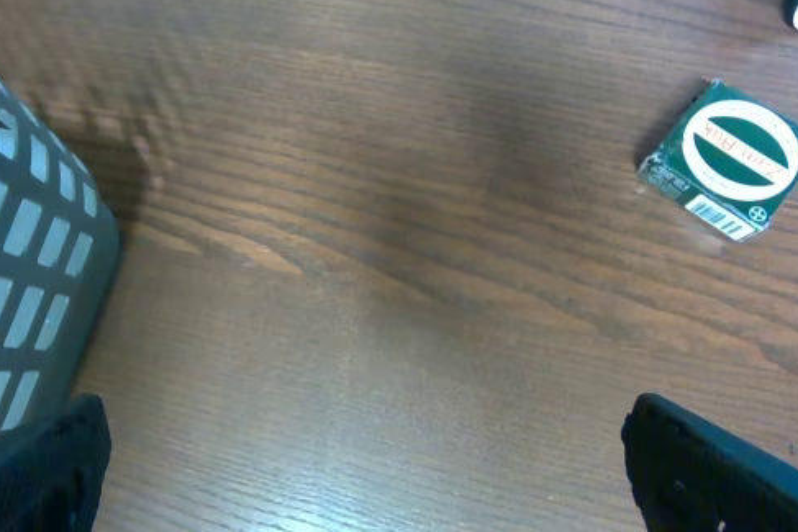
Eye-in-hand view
Q: On which side, left or right, of the fingers is the small green box at 734,156?
a) left b) right
A: b) right
Q: How far must the end effector move forward until its tips are level with the small green box at 734,156?
a) 283 millimeters b) 194 millimeters c) 415 millimeters
A: b) 194 millimeters
